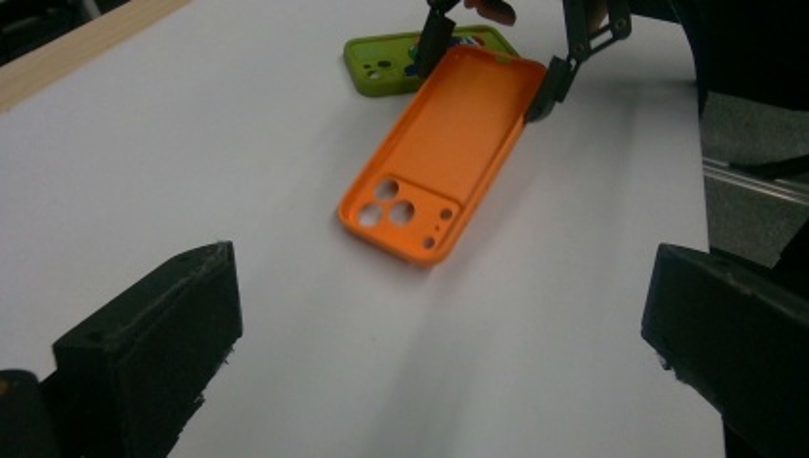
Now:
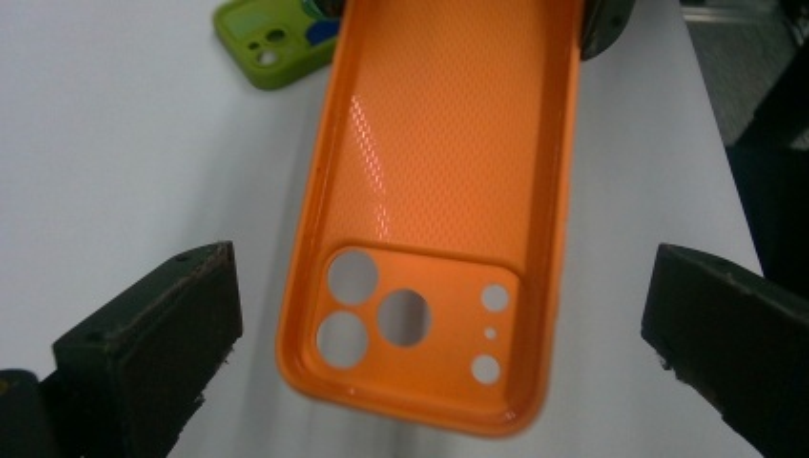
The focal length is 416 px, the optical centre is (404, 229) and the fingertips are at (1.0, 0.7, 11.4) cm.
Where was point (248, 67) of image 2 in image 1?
[359, 78]
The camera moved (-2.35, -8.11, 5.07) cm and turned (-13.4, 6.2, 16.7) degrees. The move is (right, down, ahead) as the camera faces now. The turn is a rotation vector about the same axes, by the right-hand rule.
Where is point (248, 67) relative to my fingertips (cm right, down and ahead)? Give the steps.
Match in image 1: (359, 78)
Lens distortion: small
With the camera's turn undone = (359, 78) rotated by (13.4, -6.2, -16.7) degrees = (241, -19)
Parallax in y = -19 - 67 = -86 px
Pixels from centre = -19 - 229 = -248 px
Depth = (focal length * move down - pixels from centre * move ahead) / parallax = (416 * (-8.11) - (-248) * 5.07) / (-86) = (-3373.76 - (-1257.36)) / (-86) = -2116.4 / (-86) = 24.6 cm
Right of the camera = (x - centre x) * depth / focal length = (248 - 404) * 24.6 / 416 = -9.2 cm
Down from the camera = (y - centre y) * depth / focal length = (67 - 229) * 24.6 / 416 = -9.6 cm
From the fingertips = (right, down, depth) - fingertips = (-9.2, -9.6, 24.6) - (1.0, 0.7, 11.4) = (-10.2, -10.3, 13.2) cm
Would closing now pinch that exact spot? no
